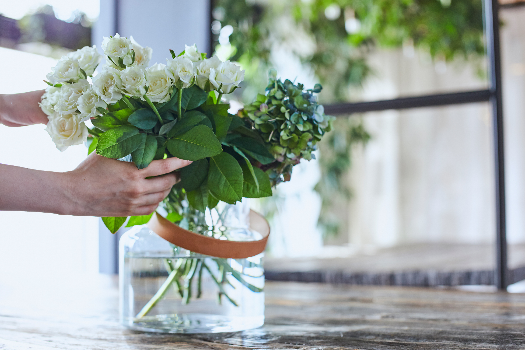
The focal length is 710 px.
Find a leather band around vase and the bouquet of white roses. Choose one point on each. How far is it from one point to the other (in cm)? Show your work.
Leather band around vase: at (210, 242), depth ≈ 96.2 cm
Bouquet of white roses: at (183, 124), depth ≈ 91.6 cm
Offset across the image ≈ 15.9 cm
Depth offset = 96.2 - 91.6 = 4.6 cm
Total distance = √(offset across the image² + depth offset²) = √(15.9² + 4.6²) = 16.6 cm
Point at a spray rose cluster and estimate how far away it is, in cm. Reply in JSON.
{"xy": [123, 83], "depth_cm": 87.0}
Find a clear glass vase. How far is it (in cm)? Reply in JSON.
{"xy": [191, 279], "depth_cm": 103.1}
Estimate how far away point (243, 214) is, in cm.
104.8
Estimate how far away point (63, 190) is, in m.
0.882
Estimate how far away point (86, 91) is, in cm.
89.6
